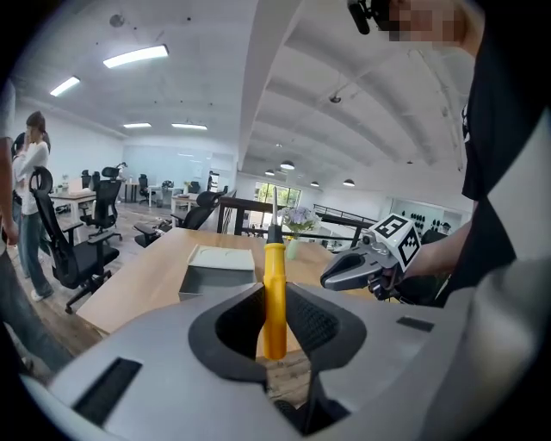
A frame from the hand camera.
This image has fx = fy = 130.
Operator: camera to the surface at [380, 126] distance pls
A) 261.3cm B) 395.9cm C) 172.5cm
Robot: A) 261.3cm
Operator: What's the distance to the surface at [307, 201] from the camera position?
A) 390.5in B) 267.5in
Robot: B) 267.5in
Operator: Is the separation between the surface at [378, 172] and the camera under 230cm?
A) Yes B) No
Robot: B) No
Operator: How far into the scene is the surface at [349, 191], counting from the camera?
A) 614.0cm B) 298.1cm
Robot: A) 614.0cm
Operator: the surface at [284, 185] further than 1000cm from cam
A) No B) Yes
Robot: A) No
